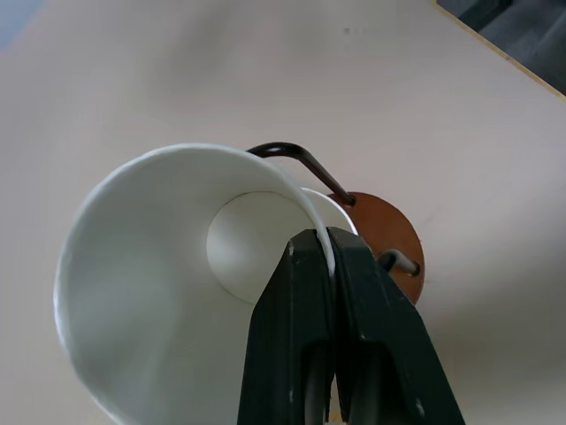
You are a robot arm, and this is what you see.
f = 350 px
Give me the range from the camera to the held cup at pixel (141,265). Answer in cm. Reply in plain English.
Close to 11.0 cm.
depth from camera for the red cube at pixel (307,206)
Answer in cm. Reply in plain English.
I can't find the red cube in this picture.
